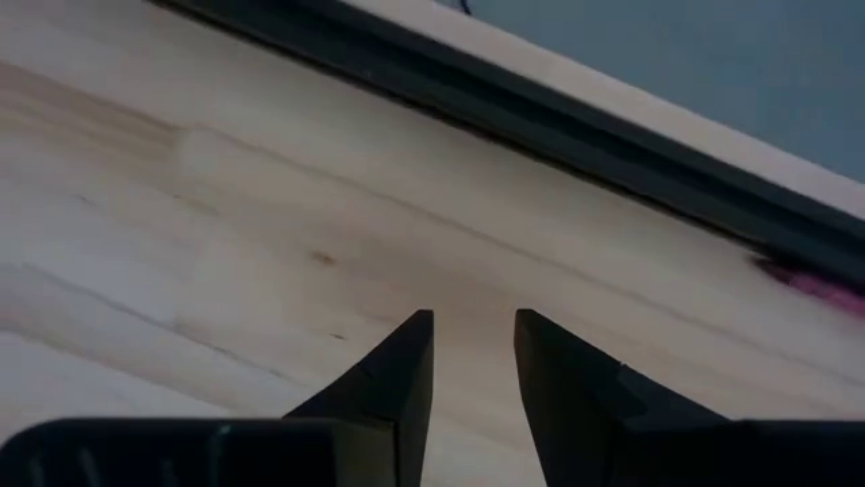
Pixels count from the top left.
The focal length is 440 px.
| jaw tip to the red-pink crayon at 803,282 distance (centimetres) | 14.6 |
